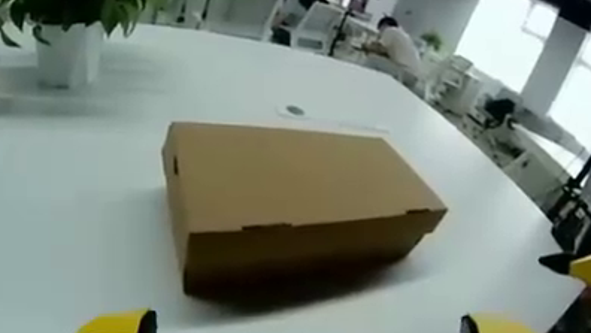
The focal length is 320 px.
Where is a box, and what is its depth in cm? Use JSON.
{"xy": [270, 203], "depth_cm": 26.7}
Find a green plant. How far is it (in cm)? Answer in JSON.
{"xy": [430, 39], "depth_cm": 451.2}
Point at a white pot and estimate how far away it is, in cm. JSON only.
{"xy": [69, 63], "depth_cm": 41.9}
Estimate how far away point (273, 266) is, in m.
0.290
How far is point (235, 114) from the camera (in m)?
0.564
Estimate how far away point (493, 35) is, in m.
4.472
